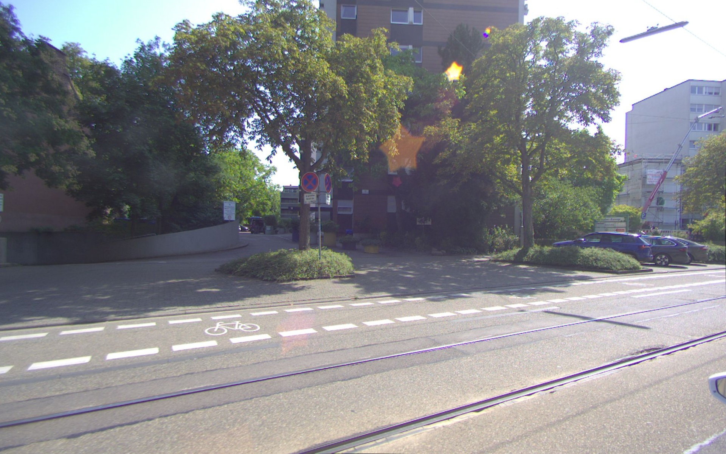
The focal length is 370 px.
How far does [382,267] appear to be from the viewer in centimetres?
1395

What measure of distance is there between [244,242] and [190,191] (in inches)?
185

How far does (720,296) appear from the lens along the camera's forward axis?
9140mm

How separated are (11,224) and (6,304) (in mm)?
26466

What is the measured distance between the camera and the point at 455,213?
803 inches

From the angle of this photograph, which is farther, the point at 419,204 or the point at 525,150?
the point at 419,204

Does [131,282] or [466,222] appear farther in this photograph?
[466,222]

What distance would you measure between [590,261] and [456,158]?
279 inches

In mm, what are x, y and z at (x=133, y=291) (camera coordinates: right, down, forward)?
(-5119, 1310, 8197)

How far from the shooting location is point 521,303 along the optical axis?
768 cm

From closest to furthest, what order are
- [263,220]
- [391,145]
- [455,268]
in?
[391,145] < [455,268] < [263,220]

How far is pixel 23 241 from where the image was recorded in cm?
2646

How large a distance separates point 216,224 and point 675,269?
77.9ft

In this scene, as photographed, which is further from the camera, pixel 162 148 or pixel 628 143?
pixel 628 143

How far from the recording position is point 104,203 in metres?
19.7

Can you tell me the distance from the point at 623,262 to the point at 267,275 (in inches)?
558

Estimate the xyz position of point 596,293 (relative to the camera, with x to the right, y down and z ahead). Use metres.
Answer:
(5.74, 1.52, 9.28)

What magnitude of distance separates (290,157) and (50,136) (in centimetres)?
1019

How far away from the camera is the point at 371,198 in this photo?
2827 cm

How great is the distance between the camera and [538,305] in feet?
25.0

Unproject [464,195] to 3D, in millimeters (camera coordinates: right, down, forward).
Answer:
(5408, -1804, 20459)

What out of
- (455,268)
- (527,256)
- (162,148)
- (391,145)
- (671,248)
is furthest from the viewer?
(162,148)

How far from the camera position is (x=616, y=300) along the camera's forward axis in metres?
8.38
